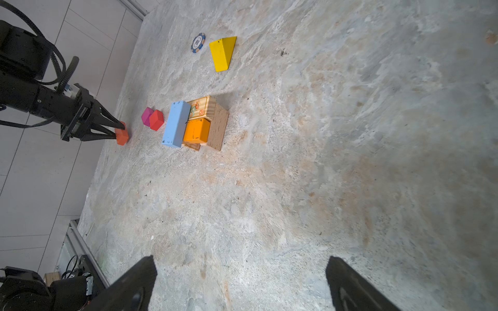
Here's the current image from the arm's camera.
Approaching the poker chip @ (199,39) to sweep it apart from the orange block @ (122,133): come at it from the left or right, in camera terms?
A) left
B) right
A

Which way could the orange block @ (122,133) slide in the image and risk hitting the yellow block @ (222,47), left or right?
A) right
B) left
A

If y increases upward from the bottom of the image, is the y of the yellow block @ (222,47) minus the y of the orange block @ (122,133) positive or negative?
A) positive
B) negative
A

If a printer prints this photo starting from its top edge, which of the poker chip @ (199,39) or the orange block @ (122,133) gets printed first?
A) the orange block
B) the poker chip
B

